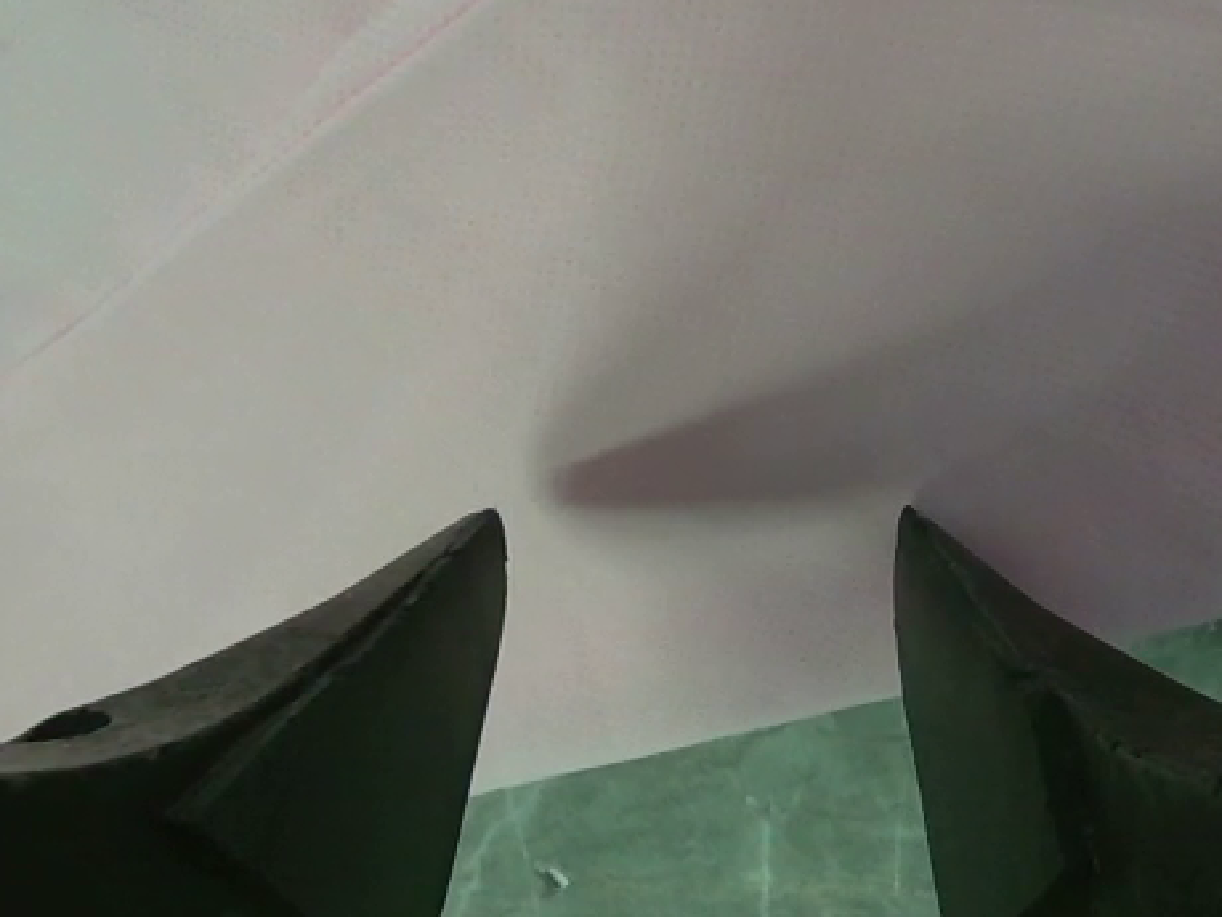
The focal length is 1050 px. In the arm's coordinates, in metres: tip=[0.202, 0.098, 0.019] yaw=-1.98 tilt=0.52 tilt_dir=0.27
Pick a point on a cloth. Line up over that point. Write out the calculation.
Cloth: pixel (692, 176)
Going straight down, the gripper lands at: (727, 498)
Error right in the image ~ -0.005 m
Error up in the image ~ 0.049 m
Image right, in the arm's axes = (cos(yaw), sin(yaw)) = (cos(-1.98), sin(-1.98)) = (-0.398, -0.917)
Image up, in the arm's axes = (-sin(yaw), cos(yaw)) = (0.917, -0.398)
Move = error right * image right + error up * image up = -0.005 * (-0.398, -0.917) + 0.049 * (0.917, -0.398) = (0.047, -0.015) m
Target = tip + move = (0.202, 0.098) + (0.047, -0.015) = (0.249, 0.083) m
Distance to move = sqrt(0.047**2 + (-0.015)**2) = 0.049 m
Lined up before moving (within 0.02 m)? 0.049 >= 0.02, so no
